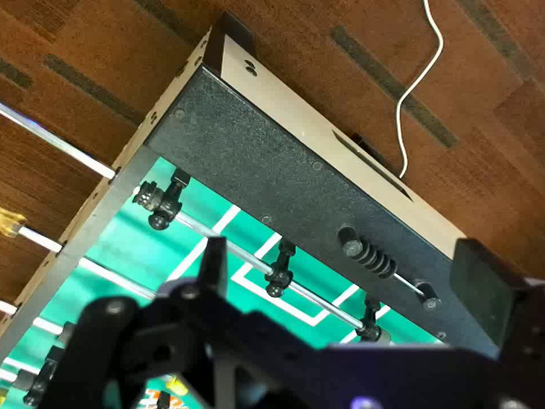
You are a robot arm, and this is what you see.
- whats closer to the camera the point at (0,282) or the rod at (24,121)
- the rod at (24,121)
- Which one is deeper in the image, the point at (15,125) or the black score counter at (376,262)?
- the point at (15,125)
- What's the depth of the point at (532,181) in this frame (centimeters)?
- 153.2cm
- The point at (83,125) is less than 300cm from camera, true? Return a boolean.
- true
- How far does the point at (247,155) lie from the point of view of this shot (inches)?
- 20.9in
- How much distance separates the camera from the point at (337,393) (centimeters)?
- 7.2cm
